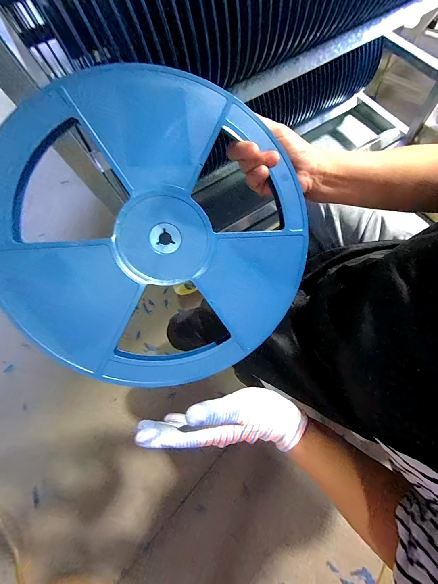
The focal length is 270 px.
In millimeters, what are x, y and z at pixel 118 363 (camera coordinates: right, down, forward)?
(-105, 74, 311)

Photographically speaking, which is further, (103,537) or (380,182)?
(103,537)

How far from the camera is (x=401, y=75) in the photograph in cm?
99.1

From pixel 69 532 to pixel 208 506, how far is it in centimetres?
39.6

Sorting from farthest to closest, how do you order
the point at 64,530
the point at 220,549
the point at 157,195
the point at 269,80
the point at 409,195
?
the point at 64,530 > the point at 220,549 > the point at 269,80 > the point at 409,195 > the point at 157,195

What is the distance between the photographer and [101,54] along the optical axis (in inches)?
12.18

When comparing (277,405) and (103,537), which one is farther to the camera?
(103,537)

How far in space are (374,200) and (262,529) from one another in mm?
886

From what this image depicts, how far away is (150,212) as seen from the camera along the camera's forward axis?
11.03 inches

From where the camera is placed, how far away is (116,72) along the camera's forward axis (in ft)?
0.830

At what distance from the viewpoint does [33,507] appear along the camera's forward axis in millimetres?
875

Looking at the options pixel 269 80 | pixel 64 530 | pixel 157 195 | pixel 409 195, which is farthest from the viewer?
pixel 64 530

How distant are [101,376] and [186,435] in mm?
110

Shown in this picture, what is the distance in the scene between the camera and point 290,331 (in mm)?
481

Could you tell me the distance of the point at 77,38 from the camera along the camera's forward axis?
0.961 ft

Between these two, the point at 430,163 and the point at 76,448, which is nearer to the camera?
the point at 430,163

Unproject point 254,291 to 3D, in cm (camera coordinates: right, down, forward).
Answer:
(4.5, -0.3, 31.2)

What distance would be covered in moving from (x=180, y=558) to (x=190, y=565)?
0.035 m

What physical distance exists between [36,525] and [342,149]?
1546 mm

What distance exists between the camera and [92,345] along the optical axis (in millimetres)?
303

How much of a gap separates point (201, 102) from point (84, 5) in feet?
0.558

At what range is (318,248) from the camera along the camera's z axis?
2.032ft

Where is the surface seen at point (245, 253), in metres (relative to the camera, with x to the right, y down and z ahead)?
(0.033, -0.048, 0.306)
